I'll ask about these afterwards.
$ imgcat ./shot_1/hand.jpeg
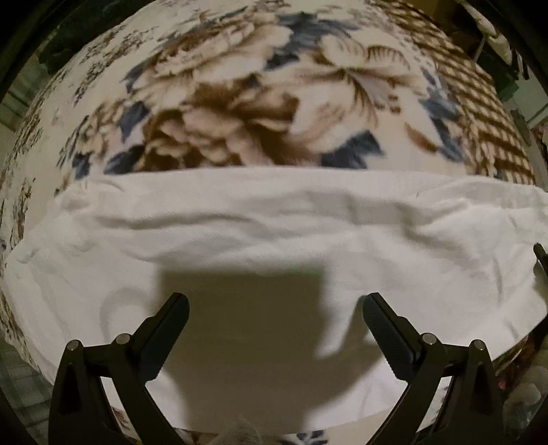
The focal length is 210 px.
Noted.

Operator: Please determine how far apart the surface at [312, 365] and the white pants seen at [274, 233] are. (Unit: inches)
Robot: 3.4 inches
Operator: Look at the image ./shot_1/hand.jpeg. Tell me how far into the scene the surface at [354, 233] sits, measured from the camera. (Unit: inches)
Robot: 4.8 inches
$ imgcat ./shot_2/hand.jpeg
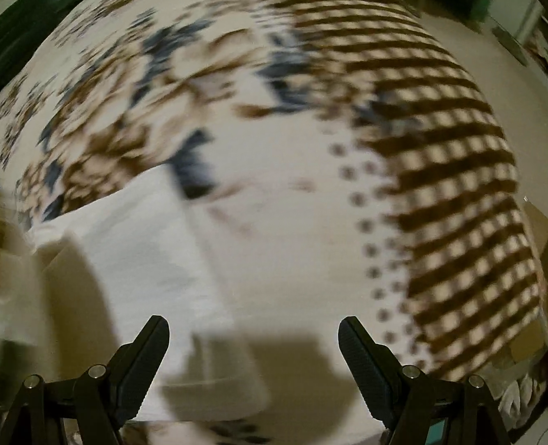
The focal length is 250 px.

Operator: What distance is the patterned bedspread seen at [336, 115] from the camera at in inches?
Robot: 8.6 inches
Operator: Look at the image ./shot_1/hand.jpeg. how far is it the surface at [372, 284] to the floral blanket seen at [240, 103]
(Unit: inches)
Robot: 6.2 inches
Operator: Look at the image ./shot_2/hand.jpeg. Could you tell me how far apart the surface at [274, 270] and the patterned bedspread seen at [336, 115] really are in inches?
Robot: 6.0 inches
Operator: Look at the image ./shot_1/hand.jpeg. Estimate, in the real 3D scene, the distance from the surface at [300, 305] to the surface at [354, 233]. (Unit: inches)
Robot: 2.1 inches
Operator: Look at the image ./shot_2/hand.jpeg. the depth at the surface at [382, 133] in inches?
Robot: 8.4 inches
